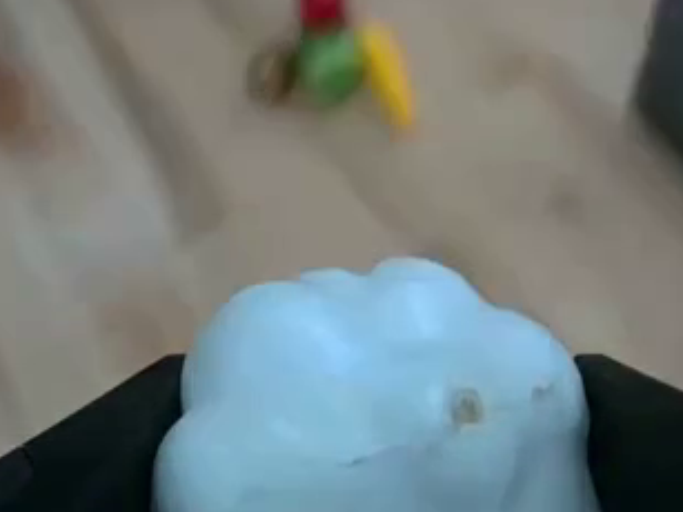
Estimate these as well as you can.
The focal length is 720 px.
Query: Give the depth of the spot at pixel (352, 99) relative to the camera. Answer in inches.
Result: approximately 14.6 inches
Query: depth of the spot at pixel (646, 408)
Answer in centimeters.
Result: approximately 8.7 centimeters
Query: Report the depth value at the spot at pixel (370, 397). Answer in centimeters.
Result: approximately 8.5 centimeters
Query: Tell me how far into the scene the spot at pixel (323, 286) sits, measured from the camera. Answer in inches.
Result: approximately 4.0 inches
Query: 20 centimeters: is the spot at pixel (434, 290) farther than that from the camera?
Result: no
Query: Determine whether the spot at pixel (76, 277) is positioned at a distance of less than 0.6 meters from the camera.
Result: yes
